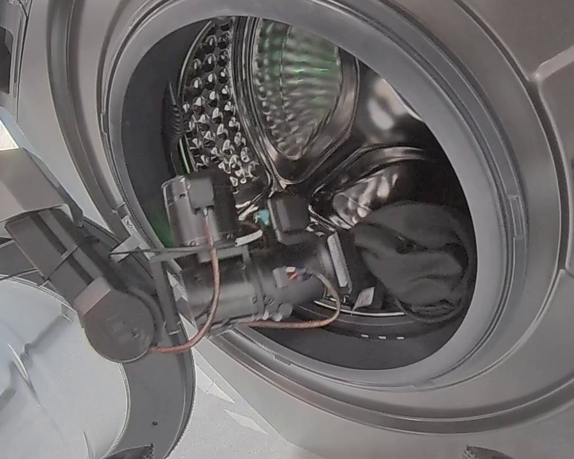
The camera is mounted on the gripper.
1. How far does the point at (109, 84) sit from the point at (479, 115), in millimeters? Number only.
228
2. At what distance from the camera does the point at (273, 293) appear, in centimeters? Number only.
24.3
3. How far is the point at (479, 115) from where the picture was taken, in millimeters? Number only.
111
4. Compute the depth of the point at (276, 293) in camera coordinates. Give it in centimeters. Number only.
24.4
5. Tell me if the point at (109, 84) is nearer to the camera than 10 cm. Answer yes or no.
No
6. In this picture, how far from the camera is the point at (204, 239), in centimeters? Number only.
23.1
